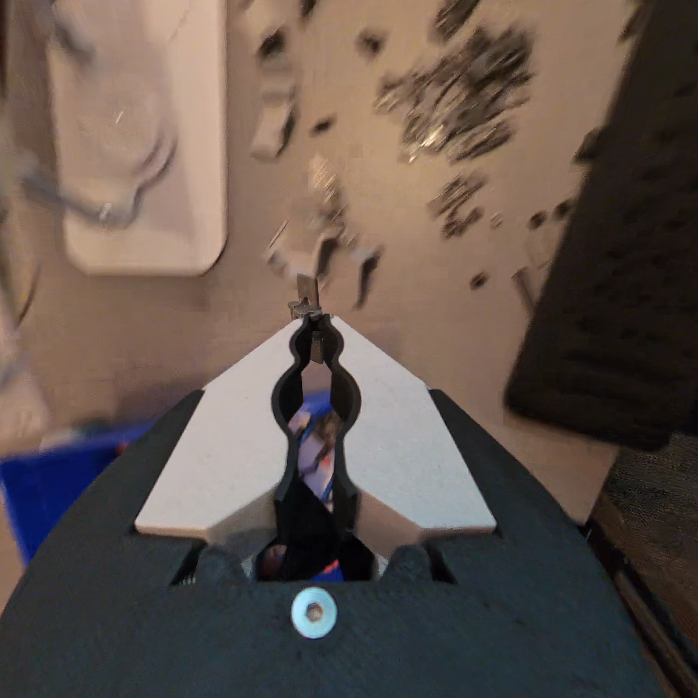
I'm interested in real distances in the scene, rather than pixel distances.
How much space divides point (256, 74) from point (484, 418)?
316 mm

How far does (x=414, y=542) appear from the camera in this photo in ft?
0.21

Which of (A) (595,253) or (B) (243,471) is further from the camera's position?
(A) (595,253)

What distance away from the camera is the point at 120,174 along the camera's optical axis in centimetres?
30.7

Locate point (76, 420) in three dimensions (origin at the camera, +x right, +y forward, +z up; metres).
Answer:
(-0.292, 0.366, -0.077)

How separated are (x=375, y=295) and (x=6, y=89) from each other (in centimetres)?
39.9

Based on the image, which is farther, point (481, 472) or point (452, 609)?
point (481, 472)

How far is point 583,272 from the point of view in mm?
245

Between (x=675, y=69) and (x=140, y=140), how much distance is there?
1.175ft

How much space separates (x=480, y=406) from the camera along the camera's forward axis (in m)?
0.29

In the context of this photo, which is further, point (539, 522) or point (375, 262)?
point (375, 262)

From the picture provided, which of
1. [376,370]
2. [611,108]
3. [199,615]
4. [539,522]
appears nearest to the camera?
[199,615]

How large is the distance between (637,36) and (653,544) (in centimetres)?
122.3

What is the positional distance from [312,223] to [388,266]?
6.6 cm

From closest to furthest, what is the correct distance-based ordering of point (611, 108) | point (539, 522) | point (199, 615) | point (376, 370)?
point (199, 615), point (539, 522), point (376, 370), point (611, 108)

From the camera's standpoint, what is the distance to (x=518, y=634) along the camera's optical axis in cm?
4.8

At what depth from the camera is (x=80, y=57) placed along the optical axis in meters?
0.30

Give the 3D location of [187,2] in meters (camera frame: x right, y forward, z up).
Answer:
(-0.126, 0.280, 0.266)

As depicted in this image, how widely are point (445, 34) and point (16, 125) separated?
0.39 m

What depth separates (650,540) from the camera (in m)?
1.02

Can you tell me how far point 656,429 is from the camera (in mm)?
251

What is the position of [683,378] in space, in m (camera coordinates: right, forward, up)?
(0.202, 0.243, -0.018)

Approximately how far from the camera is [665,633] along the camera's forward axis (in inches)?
11.18
